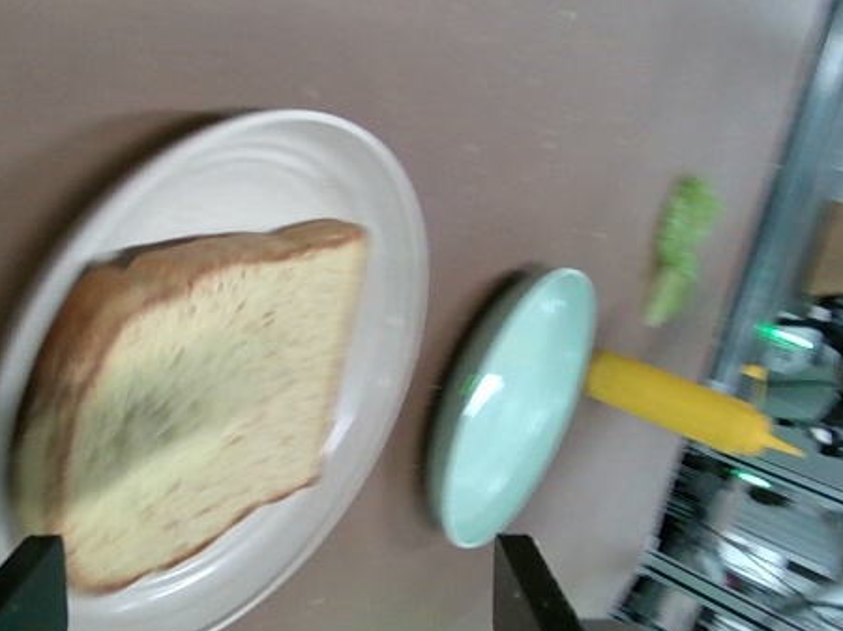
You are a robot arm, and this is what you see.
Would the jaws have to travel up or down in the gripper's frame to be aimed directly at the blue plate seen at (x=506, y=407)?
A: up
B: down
B: down

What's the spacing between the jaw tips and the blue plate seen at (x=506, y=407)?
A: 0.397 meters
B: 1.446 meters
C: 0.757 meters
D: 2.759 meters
A: 0.397 meters

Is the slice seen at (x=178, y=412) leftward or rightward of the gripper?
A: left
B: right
A: left

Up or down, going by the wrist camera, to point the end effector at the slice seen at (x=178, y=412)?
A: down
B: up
B: up

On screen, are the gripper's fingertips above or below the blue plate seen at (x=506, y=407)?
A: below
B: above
A: below

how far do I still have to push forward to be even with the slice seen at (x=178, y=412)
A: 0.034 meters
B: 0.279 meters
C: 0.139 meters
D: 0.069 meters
D: 0.069 meters

